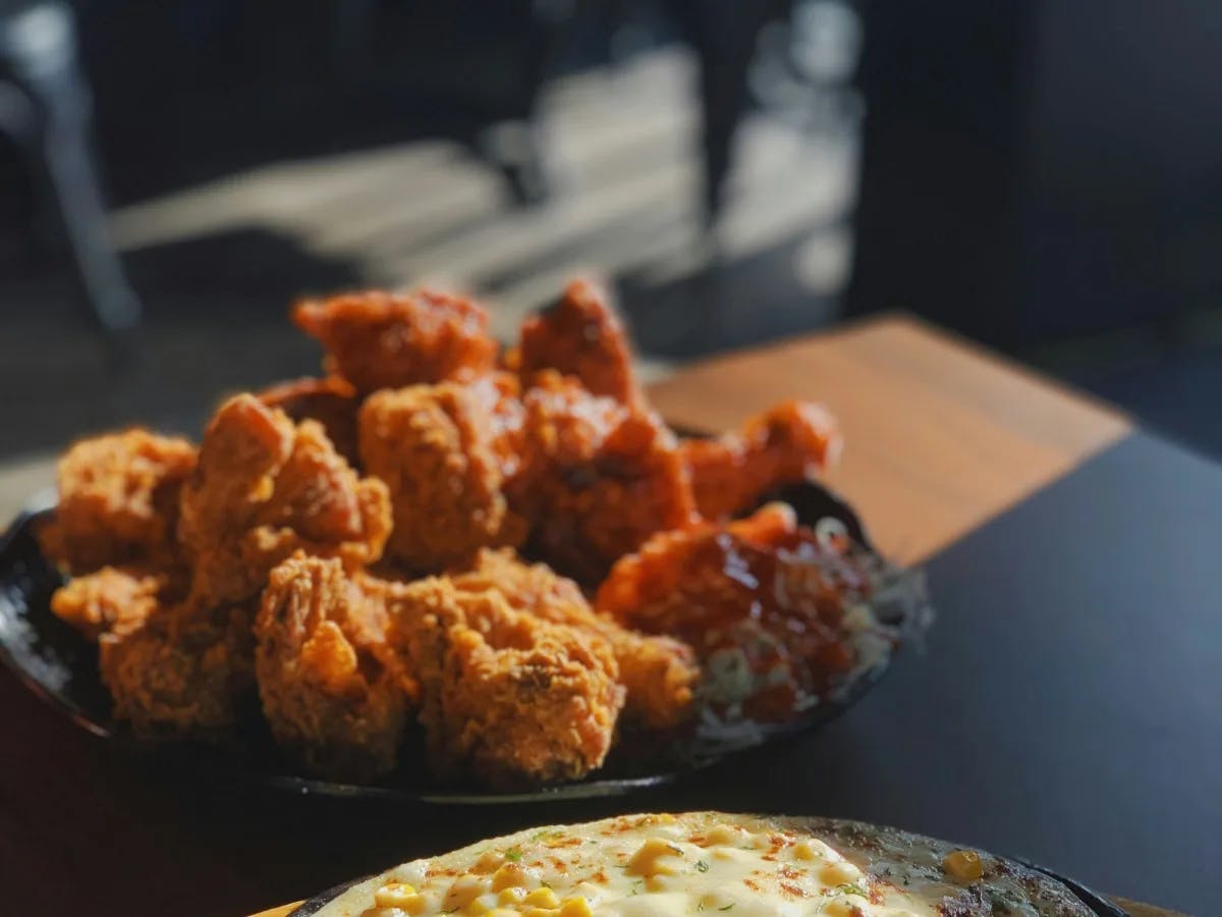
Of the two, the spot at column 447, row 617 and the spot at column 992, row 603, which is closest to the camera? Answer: spot at column 447, row 617
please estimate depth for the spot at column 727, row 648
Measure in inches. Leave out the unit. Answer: 24.1
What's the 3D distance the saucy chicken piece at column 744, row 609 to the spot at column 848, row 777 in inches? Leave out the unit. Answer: 2.4
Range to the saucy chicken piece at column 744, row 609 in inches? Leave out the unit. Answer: 24.5
